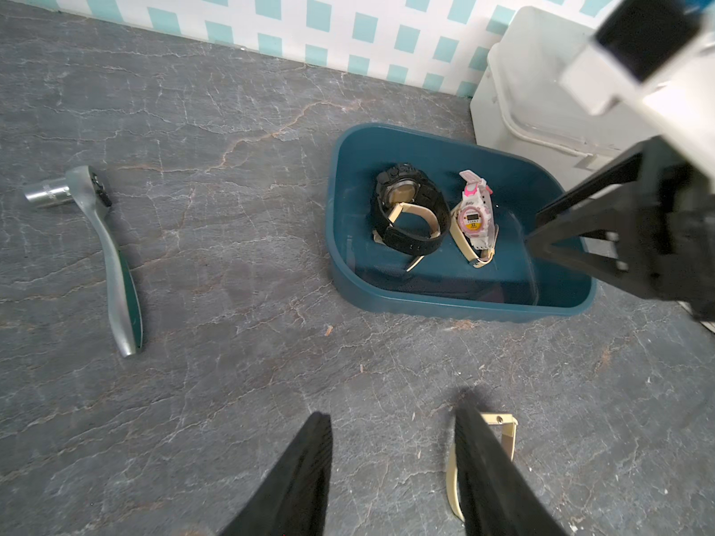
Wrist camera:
[request] Depth estimate for point (646, 73), please. (in inches) Number only.
[reply] 4.6
[request] Depth of point (105, 411) from the viewer (inches)? Number only.
[reply] 8.3
[request] Say how far point (673, 430) is from point (124, 204). (in inches) Number only.
[reply] 21.6
[request] Is point (550, 356) located more distant from the camera compared to point (349, 373)?
[reply] yes
